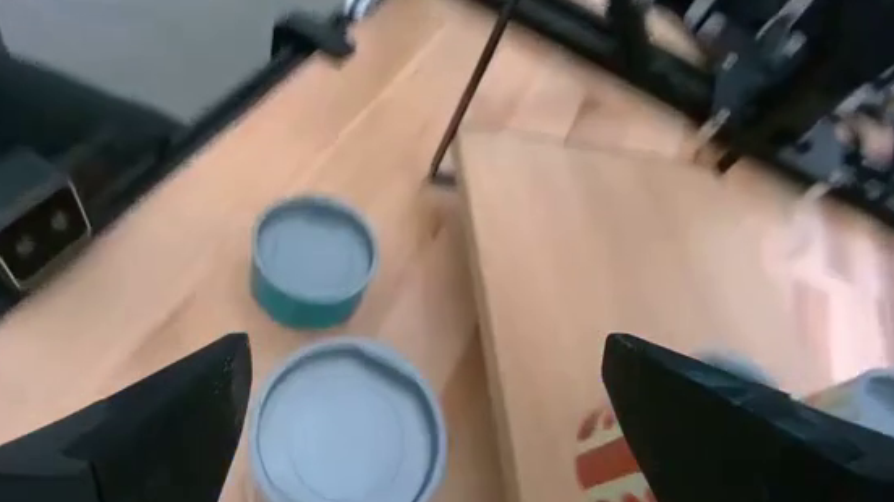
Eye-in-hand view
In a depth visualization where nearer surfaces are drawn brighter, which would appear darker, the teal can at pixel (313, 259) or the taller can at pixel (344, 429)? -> The teal can
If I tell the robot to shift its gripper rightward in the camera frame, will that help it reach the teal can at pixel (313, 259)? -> No
